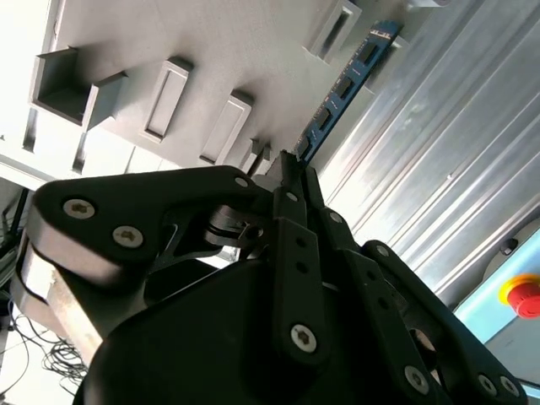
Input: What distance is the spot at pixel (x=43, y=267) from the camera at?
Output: 7.5 cm
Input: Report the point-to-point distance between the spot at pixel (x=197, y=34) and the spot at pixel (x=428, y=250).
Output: 27.0 cm
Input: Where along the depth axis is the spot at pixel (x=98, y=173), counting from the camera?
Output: 28.1 cm
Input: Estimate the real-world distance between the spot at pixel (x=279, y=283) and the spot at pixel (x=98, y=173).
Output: 25.4 cm
